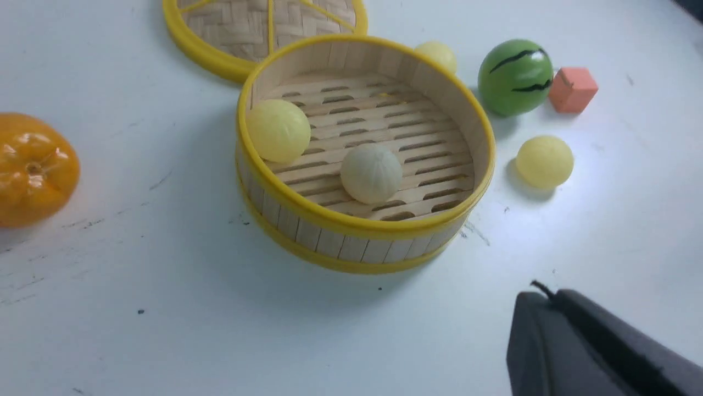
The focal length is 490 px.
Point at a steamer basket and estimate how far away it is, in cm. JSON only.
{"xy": [374, 95], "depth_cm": 48.9}
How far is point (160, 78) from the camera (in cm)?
48.2
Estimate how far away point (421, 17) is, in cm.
62.3
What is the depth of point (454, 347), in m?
0.386
